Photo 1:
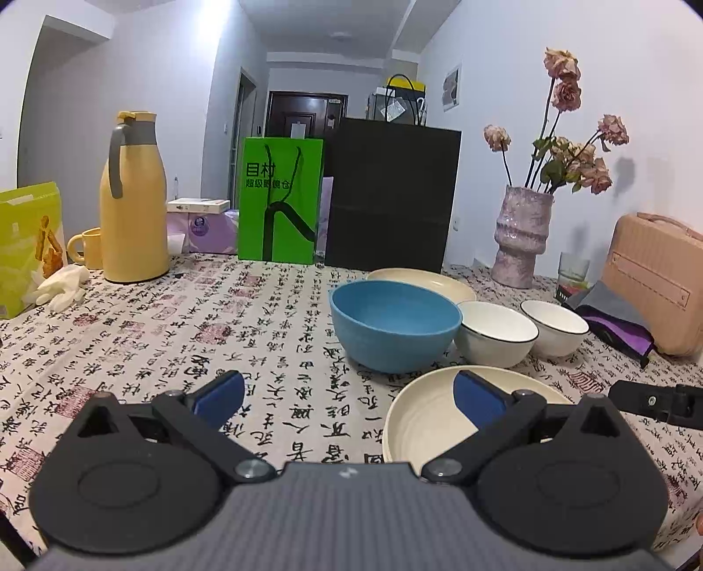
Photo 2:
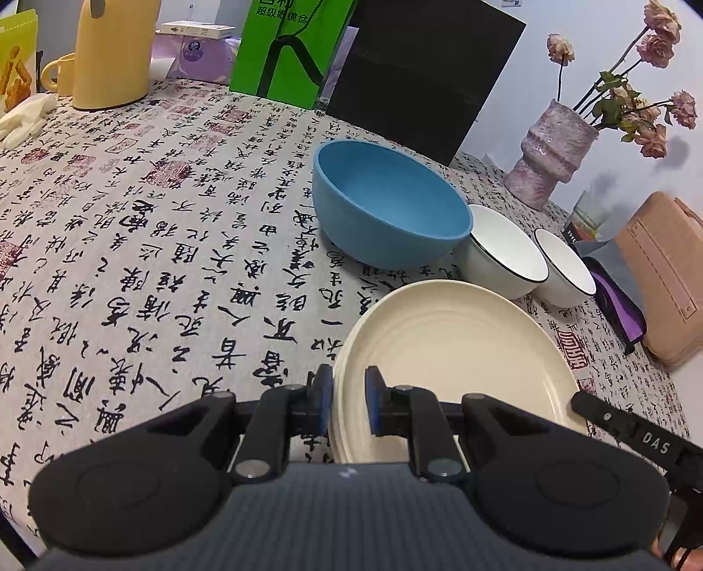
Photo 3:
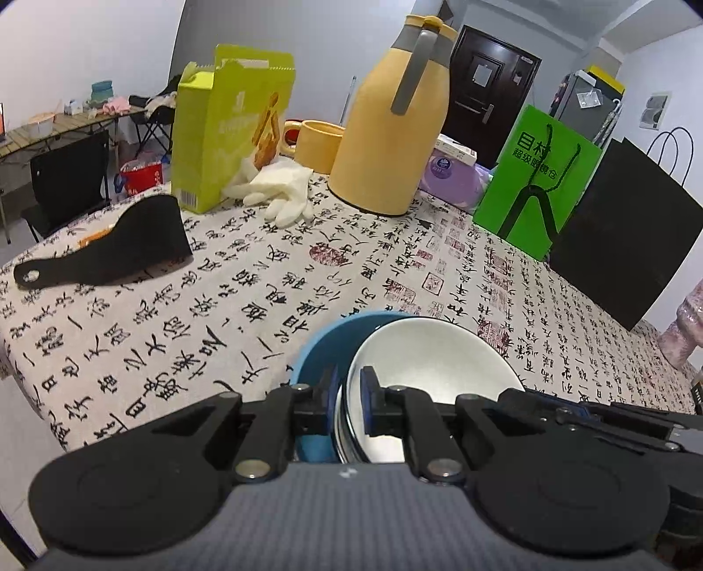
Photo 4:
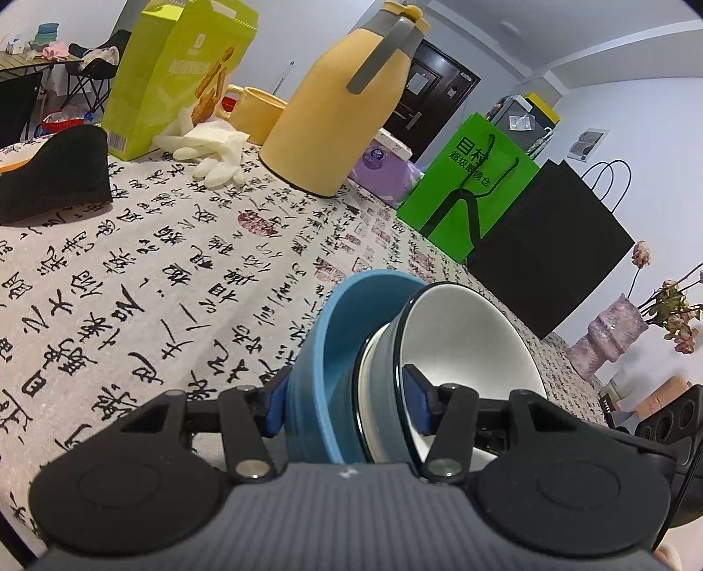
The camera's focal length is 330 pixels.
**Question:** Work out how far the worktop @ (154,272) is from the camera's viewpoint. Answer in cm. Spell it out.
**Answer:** twenty centimetres

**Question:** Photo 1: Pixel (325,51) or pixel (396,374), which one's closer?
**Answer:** pixel (396,374)

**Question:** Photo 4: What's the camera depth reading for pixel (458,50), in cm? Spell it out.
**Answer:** three hundred sixty-one centimetres

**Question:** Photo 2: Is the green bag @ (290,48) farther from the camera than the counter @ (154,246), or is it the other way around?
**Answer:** the green bag

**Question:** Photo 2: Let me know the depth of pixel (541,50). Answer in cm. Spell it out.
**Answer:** one hundred twelve centimetres

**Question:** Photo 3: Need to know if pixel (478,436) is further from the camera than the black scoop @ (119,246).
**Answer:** no

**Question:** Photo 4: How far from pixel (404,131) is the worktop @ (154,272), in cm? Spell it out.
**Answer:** four hundred ninety centimetres

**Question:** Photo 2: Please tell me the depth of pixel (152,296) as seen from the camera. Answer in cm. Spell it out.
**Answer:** twenty centimetres

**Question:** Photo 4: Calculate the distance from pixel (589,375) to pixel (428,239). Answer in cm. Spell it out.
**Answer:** sixty-two centimetres

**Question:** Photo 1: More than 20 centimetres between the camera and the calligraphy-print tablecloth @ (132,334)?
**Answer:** yes

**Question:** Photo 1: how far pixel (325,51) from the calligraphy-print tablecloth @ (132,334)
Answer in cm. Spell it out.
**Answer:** four hundred ninety-five centimetres

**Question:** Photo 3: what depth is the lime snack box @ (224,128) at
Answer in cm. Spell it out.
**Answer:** thirty-two centimetres

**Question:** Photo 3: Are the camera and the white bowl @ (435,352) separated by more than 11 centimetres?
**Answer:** yes

